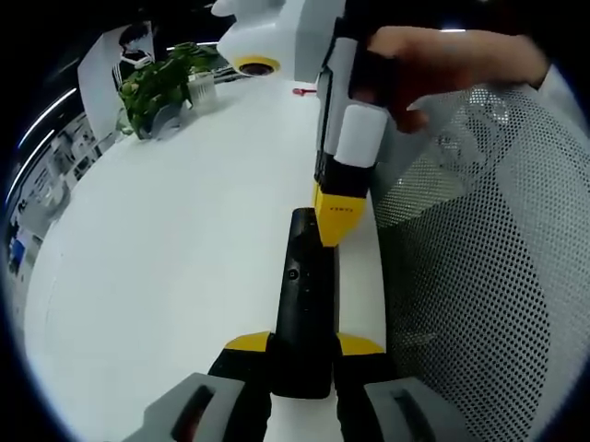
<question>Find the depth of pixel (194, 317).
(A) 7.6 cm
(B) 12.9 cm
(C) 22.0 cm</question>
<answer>(B)</answer>
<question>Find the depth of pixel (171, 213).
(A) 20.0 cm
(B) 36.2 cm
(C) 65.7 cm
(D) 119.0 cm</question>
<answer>(A)</answer>
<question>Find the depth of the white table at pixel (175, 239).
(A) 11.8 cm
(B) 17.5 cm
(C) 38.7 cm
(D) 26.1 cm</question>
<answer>(B)</answer>
